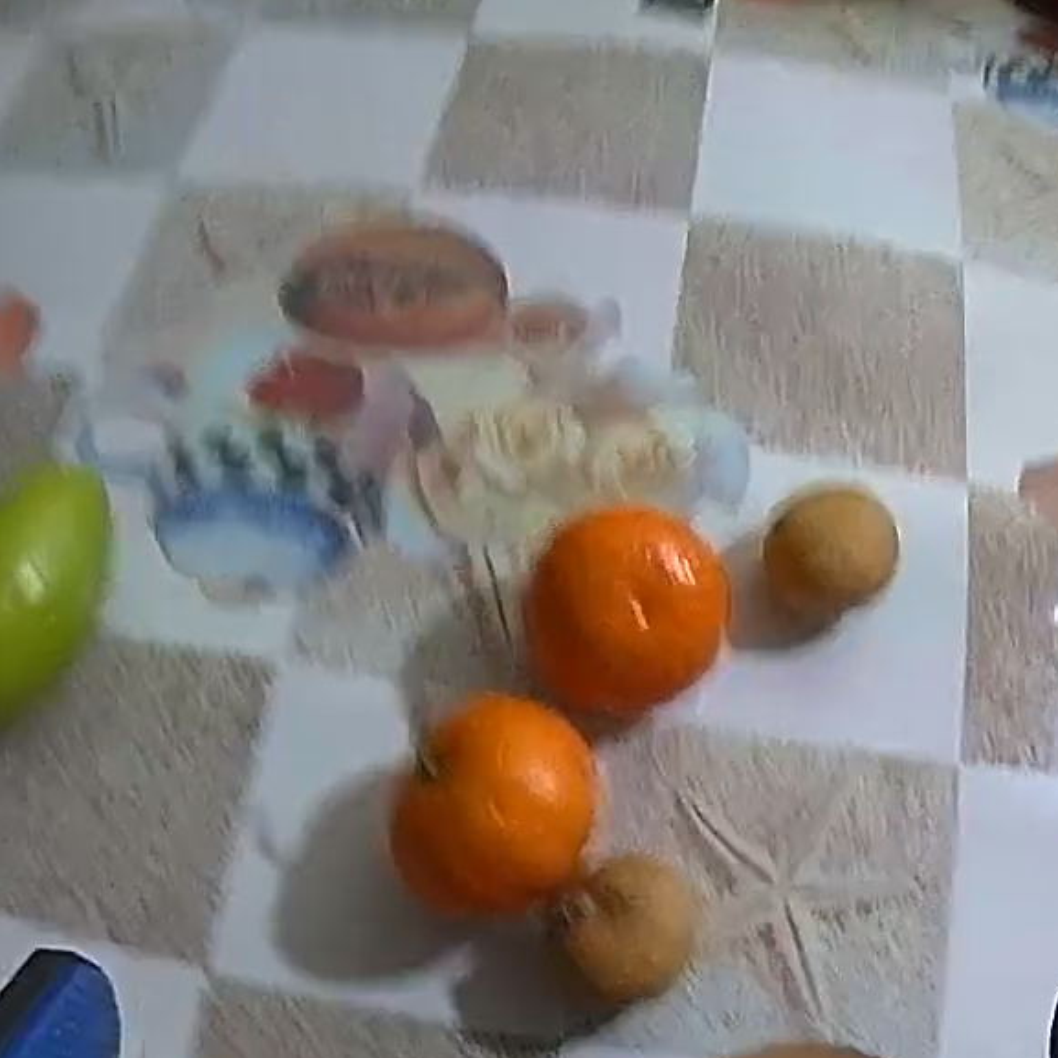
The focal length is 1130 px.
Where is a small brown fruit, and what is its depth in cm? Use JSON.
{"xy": [631, 914], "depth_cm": 17.4}
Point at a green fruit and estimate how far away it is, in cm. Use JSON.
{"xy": [0, 607], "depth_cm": 18.6}
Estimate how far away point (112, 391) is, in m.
0.239
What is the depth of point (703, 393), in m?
0.237
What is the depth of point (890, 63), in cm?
27.6
